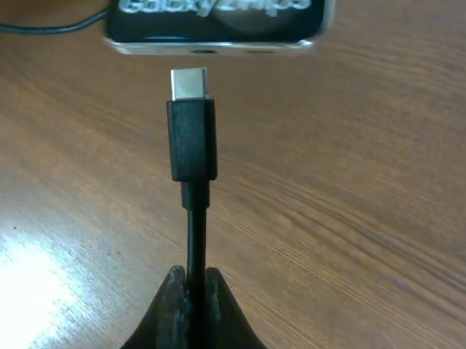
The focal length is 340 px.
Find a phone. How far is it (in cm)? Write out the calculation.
Pixel: (185, 12)
Edge pixels: (110, 12), (333, 12)
Span in pixels = 333 - 110 = 223 px
Physical span ≈ 7.1 cm
Depth = focal length · physical span / span in pixels = 340 · 7.1 / 223 = 10.8 cm
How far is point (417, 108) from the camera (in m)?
0.294
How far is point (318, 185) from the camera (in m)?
0.301
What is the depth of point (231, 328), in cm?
6.1
